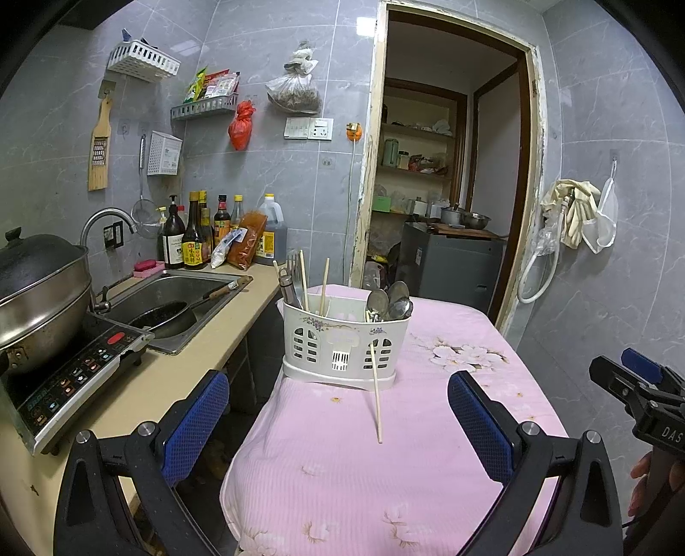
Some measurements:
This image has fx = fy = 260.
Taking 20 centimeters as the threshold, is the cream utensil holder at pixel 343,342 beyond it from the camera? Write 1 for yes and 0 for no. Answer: 1
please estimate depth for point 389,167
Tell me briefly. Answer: About 197.9 centimeters.
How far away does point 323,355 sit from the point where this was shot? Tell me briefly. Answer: It's about 38.0 centimeters away.
